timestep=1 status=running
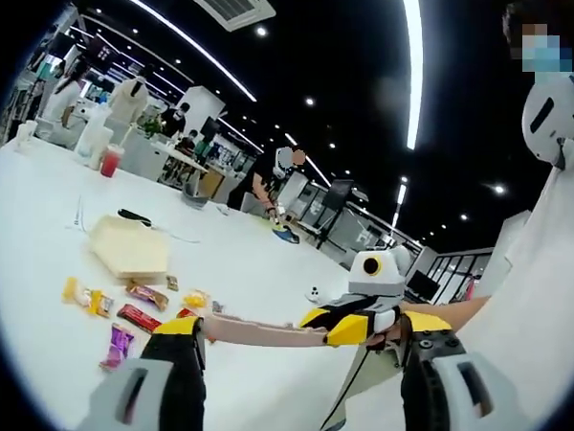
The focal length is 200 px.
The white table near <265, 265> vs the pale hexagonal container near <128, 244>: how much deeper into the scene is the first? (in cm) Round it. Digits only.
46

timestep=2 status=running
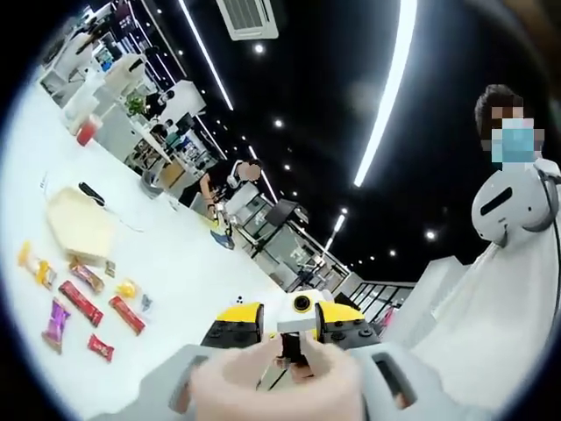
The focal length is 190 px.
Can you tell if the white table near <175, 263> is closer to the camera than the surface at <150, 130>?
Yes

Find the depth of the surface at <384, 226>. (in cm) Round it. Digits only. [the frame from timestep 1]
563

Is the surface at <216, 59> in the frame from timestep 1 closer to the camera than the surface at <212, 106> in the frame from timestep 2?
Yes

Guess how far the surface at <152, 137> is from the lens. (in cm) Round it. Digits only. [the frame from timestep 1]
239

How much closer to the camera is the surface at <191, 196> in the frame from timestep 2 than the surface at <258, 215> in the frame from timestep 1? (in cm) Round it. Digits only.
31

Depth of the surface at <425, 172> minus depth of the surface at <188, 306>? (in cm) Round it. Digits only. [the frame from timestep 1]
281

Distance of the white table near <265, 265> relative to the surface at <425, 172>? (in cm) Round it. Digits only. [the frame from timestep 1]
373

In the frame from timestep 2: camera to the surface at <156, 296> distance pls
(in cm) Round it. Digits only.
35

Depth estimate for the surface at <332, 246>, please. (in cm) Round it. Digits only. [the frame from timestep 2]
622

